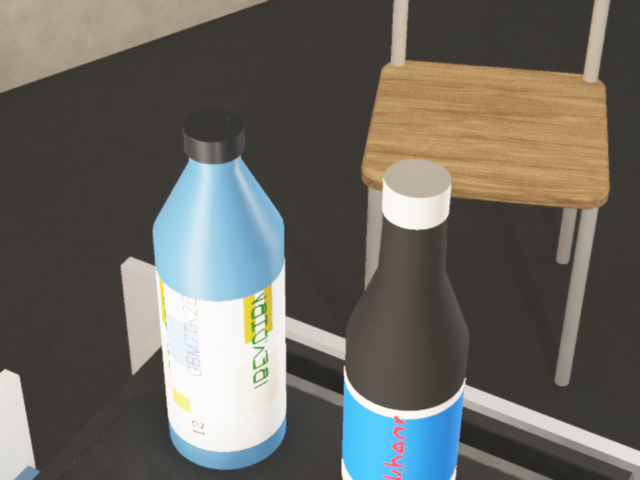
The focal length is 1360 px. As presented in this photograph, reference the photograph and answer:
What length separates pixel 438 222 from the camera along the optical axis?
0.605m

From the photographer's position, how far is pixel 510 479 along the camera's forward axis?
0.771m

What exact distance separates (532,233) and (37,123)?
124.9cm

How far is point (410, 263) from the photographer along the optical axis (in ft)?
2.017

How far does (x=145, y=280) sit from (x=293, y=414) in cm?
88.2

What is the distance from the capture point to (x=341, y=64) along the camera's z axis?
3596 mm

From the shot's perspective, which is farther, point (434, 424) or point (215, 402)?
point (215, 402)

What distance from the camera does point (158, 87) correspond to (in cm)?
349.9

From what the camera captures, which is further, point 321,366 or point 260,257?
point 321,366

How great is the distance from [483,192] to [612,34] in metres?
1.518

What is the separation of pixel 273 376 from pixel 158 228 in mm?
111

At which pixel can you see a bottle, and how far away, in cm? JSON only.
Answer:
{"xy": [406, 341], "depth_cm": 63.2}

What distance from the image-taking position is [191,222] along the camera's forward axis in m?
0.681

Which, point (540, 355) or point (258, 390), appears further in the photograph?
point (540, 355)

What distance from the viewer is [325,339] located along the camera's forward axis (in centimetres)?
157.3

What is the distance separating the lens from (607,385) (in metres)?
2.655

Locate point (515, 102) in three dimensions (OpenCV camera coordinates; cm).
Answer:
(37.4, -26.3, 260.4)

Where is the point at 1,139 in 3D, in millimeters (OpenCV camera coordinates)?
(-775, -244, 3307)
